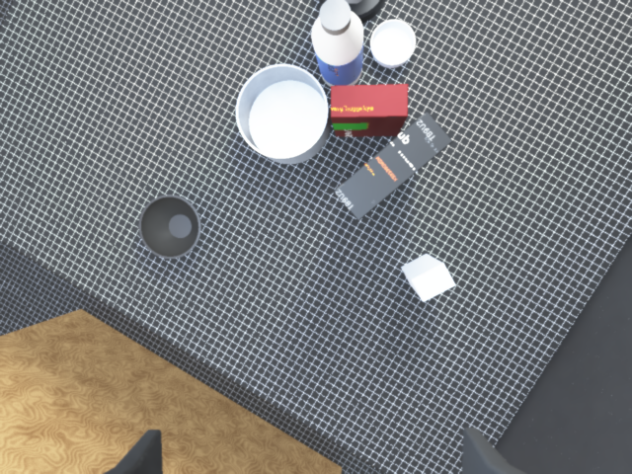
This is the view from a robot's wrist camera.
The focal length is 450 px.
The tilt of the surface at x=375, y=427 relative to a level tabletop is 0 degrees.
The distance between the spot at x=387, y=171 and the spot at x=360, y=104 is 0.142 m.
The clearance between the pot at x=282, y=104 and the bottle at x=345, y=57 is 0.014 m.
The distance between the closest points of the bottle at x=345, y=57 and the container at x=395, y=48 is 0.013 m.
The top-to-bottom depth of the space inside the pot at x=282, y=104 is 0.057 m.
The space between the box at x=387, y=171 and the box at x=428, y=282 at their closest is 0.083 m.
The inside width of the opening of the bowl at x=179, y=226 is 0.077 m.
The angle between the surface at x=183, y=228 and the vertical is 90 degrees.
